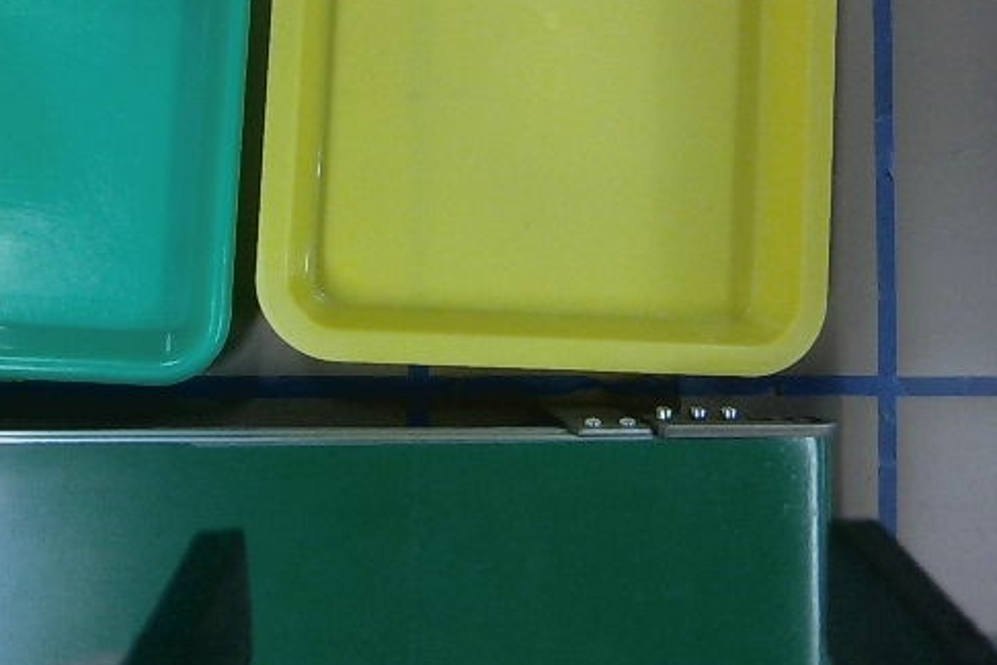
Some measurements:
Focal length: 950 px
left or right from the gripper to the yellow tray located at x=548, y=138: right
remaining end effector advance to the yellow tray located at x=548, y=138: 31.1 centimetres
